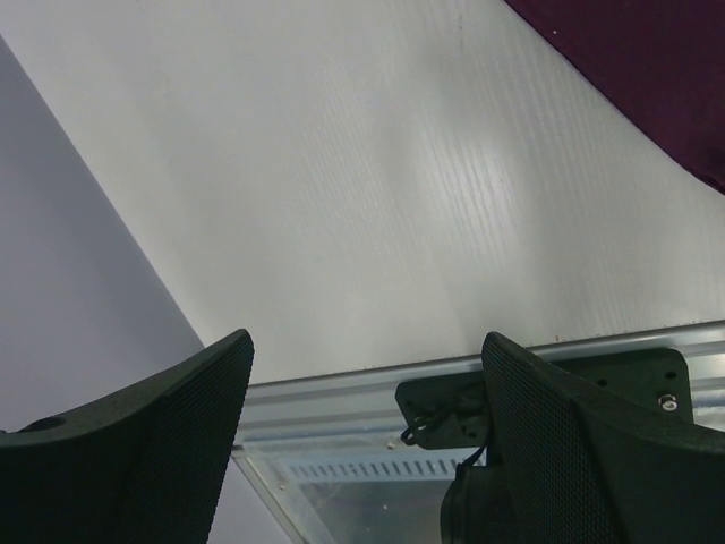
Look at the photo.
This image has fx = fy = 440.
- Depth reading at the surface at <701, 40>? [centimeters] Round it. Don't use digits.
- twenty centimetres
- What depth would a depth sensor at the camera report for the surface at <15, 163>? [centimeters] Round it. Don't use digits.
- thirty-two centimetres
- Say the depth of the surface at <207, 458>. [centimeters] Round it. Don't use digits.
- eleven centimetres
